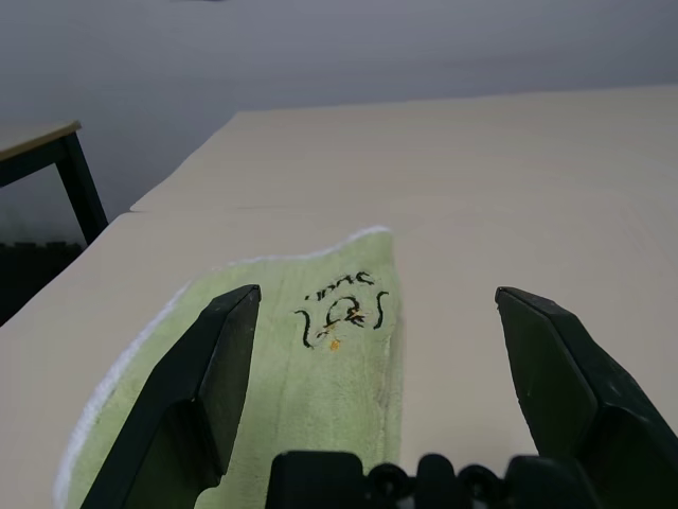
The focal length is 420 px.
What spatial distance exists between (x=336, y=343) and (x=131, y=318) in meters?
0.18

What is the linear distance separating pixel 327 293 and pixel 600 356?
15.8 centimetres

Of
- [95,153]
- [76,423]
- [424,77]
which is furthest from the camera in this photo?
[95,153]

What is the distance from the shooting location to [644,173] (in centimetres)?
48.3

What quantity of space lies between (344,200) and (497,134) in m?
0.35

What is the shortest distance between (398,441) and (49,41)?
146.5cm

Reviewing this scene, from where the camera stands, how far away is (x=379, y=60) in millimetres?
1001

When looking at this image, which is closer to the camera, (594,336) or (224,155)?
(594,336)

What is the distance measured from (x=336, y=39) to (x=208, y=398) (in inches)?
42.45

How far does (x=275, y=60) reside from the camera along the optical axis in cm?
106.5

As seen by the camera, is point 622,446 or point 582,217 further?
point 582,217

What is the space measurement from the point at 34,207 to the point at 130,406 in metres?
1.83

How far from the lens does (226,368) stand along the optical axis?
0.296 ft

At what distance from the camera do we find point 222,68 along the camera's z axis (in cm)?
111.1

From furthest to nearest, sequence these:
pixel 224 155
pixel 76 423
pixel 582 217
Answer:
pixel 224 155 → pixel 582 217 → pixel 76 423

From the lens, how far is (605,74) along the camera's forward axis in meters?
0.93

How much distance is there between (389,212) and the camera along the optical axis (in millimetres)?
430

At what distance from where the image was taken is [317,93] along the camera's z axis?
1082 mm

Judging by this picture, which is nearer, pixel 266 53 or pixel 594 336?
pixel 594 336

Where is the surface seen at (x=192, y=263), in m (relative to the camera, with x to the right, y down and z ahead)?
(-0.126, 0.003, 0.359)

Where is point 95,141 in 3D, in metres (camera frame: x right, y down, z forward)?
(-0.782, -0.380, 1.328)

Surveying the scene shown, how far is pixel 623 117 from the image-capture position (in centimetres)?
72.0

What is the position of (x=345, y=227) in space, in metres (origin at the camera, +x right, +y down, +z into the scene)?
(0.007, -0.031, 0.406)
